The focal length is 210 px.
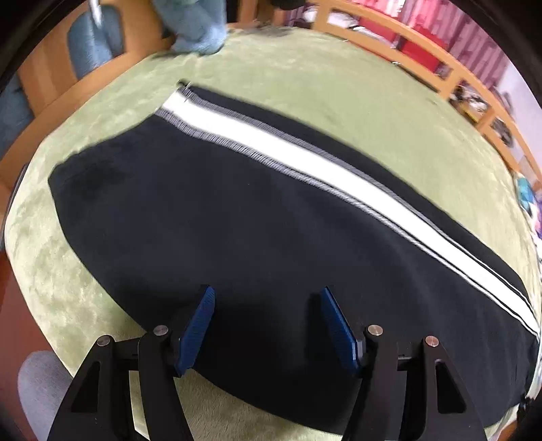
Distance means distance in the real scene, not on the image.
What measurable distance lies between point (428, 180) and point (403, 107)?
270mm

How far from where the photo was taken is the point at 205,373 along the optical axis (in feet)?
0.328

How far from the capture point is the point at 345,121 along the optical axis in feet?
0.819

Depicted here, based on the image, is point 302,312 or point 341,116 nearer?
point 302,312

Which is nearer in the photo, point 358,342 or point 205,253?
point 358,342

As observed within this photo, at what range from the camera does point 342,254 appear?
0.143m

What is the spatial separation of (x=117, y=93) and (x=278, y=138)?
32.2 cm

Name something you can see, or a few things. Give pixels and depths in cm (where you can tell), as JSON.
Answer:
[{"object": "green plush blanket", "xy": [355, 98], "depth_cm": 30.3}, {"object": "wooden railing", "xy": [423, 64]}]

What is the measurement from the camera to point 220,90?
0.247 meters

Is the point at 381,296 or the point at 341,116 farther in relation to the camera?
the point at 341,116

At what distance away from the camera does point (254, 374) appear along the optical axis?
0.339 ft

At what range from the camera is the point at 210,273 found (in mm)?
126

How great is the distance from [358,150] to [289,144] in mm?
96

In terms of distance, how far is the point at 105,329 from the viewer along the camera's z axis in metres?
0.098

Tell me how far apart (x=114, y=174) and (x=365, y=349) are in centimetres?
21.8

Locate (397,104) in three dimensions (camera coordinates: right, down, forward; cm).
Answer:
(29.8, -30.5, 34.6)

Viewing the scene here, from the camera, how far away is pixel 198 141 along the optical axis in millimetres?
175

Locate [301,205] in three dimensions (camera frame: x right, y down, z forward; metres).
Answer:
(0.024, -0.023, 0.155)
